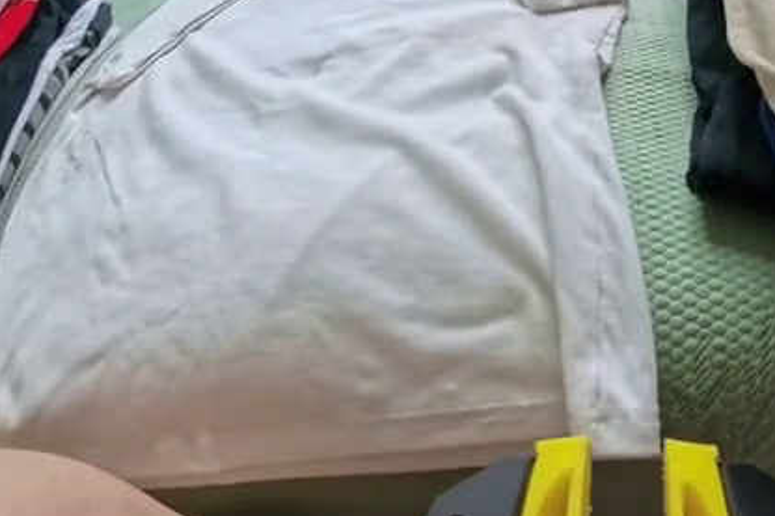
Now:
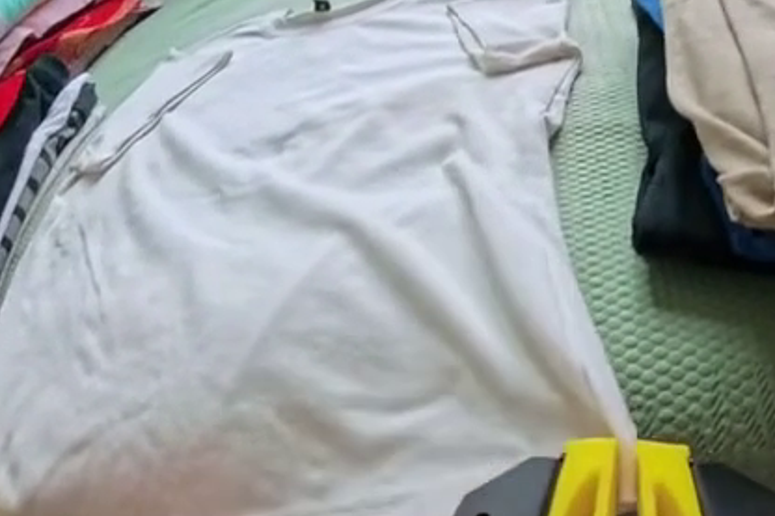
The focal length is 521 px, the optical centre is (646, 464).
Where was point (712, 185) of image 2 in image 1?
[772, 132]
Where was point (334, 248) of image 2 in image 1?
[387, 162]
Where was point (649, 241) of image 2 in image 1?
[706, 179]
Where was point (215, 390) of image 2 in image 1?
[254, 296]
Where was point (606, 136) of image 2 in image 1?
[655, 81]
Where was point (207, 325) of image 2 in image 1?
[246, 233]
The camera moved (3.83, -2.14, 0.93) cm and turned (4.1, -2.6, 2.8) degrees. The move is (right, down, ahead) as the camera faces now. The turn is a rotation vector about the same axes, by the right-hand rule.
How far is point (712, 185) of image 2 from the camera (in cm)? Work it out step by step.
Match in image 1: (772, 132)
Lens distortion: too large to triangulate
Depth ~ 25.6 cm
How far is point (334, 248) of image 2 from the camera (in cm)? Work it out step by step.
Match in image 1: (387, 162)
Lens distortion: too large to triangulate
Depth ~ 26.8 cm
